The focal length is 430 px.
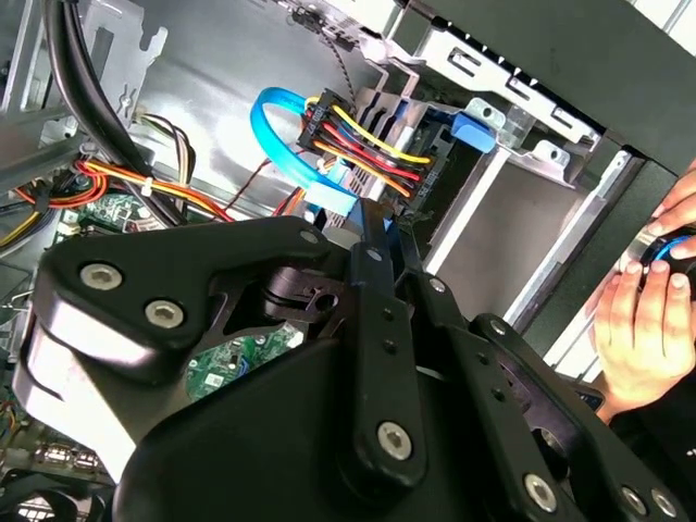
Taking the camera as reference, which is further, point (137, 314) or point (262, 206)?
point (262, 206)

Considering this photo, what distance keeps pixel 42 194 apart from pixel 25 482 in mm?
214

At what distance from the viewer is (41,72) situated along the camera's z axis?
0.192 m

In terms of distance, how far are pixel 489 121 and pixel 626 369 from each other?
0.355 meters

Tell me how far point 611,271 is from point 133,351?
0.450 meters

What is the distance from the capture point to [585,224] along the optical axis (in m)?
0.180

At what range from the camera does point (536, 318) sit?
18.9cm

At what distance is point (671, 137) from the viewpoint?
164 mm

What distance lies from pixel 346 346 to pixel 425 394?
1.9cm

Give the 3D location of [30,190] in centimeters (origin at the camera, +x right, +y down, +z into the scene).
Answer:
(-18.3, -3.9, 24.7)

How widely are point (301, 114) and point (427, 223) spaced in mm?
72

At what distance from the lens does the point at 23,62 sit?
0.173 meters

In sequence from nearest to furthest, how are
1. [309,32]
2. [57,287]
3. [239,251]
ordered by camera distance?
[57,287] → [239,251] → [309,32]

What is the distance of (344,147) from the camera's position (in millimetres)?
166

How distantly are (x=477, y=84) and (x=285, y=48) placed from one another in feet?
0.592

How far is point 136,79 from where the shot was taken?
0.748ft

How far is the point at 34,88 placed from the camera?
19.1 centimetres

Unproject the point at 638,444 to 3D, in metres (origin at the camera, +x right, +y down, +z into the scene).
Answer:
(0.341, 0.216, 0.496)

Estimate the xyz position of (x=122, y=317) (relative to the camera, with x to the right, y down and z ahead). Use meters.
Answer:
(-0.034, 0.009, 0.064)

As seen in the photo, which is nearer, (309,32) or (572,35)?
(572,35)

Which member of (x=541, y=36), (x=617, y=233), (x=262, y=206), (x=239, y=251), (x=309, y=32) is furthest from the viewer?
(x=262, y=206)

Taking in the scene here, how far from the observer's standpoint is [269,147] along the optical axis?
16.1 cm

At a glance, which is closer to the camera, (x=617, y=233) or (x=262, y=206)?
(x=617, y=233)
